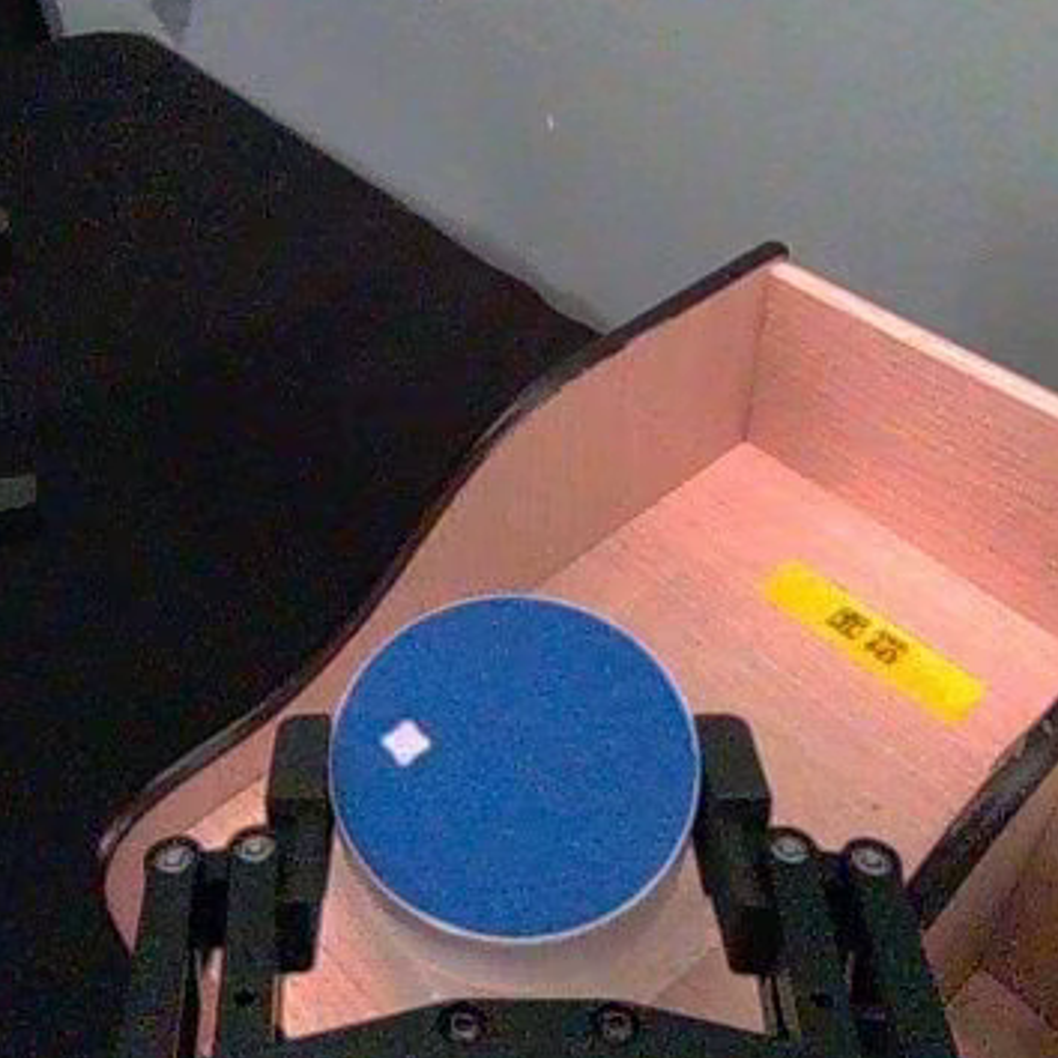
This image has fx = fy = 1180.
1. How wide should I open the fingers to get around the blue lid in millimetres? Tell me briefly.
My estimate is 47 mm.
